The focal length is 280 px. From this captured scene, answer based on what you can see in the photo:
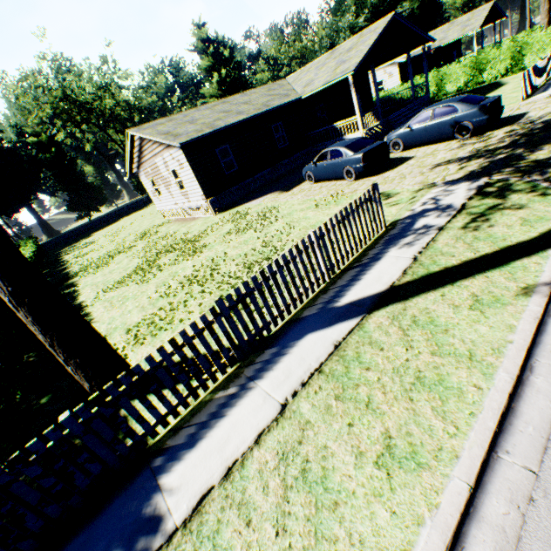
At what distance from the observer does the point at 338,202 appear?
11084 millimetres

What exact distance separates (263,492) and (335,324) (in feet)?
8.84

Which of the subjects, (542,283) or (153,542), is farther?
(542,283)

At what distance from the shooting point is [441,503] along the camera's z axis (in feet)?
8.14

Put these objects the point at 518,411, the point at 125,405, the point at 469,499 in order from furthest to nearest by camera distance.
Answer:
the point at 125,405 > the point at 518,411 > the point at 469,499

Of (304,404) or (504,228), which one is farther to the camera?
(504,228)

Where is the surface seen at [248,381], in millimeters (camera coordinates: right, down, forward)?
(-435, 1736, 4580)

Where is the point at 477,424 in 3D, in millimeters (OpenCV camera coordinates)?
(2089, 1538, 2891)

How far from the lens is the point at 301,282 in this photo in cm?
584

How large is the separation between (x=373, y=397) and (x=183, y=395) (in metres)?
2.92

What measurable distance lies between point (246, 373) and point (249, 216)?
35.7 feet

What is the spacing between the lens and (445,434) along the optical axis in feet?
9.56

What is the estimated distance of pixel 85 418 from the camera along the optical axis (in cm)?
368

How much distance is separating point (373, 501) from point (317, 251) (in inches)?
170

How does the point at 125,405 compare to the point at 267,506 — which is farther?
the point at 125,405

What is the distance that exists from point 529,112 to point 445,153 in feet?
14.2

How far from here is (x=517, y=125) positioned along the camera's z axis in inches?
432

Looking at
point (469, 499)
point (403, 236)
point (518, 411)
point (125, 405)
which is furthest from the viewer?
point (403, 236)

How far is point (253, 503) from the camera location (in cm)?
303

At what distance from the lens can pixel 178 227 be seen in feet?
63.4

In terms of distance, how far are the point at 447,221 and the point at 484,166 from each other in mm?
3783

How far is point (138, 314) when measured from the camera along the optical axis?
29.3 feet

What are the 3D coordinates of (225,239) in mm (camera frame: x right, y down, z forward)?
(-2262, -1637, 12597)
